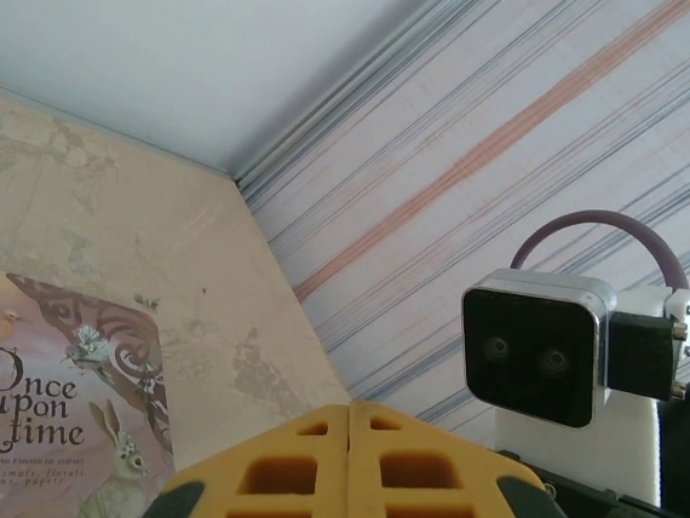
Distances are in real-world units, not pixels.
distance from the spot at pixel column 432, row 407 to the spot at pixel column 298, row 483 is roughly 28.3 inches
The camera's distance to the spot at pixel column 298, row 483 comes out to 2.9 inches.
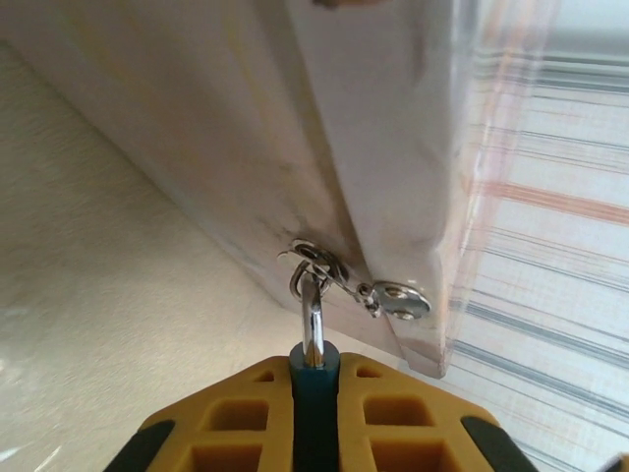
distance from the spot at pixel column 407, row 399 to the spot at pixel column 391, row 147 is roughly 1.9 inches
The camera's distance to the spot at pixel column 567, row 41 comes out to 27.9 inches.
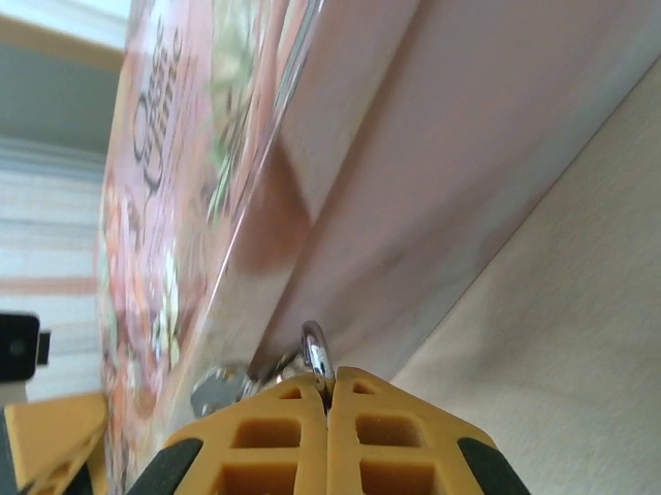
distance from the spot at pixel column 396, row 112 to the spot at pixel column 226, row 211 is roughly 1.4 inches
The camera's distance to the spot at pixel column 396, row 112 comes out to 2.7 inches.
